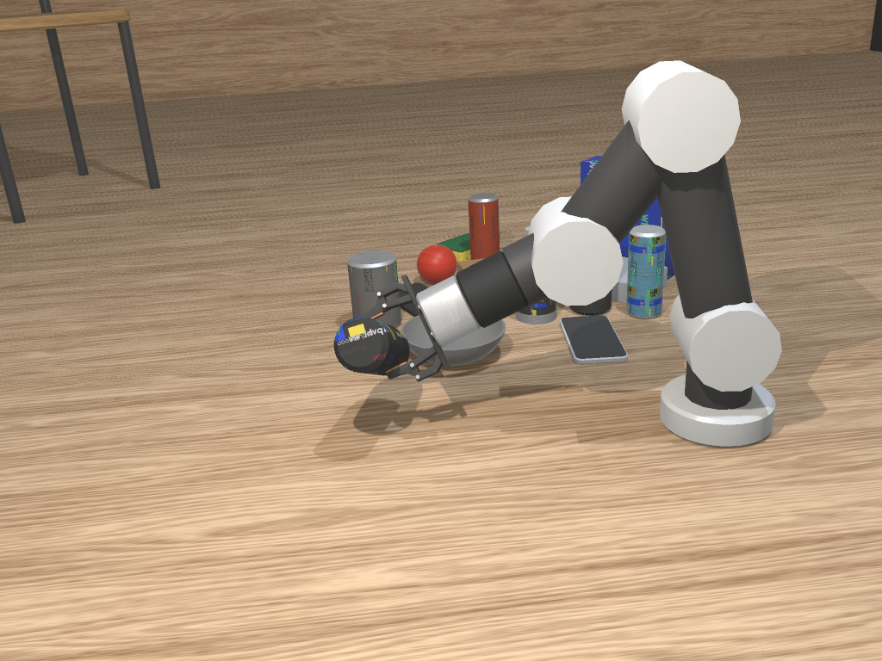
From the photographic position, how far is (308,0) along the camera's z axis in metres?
4.01

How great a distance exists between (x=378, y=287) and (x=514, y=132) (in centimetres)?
166.4

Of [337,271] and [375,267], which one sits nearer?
[375,267]

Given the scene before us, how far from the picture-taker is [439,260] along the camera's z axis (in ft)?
4.63

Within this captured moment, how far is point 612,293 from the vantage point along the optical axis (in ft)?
4.35

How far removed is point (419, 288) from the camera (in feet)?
4.61

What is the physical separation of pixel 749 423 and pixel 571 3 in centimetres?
369.7

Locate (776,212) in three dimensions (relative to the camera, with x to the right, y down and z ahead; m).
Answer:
(0.701, -0.248, 1.733)

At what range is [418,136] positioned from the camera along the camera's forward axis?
2.79 metres

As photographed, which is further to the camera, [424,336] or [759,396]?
[424,336]

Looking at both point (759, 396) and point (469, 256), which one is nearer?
point (759, 396)

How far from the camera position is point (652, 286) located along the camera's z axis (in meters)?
1.23

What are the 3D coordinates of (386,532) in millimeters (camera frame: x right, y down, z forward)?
(-53, 196, 807)

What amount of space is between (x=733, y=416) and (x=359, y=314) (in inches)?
22.70

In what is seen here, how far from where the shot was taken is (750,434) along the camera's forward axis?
0.90 m

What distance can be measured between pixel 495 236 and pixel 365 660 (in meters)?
0.93

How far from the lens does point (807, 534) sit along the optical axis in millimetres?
767
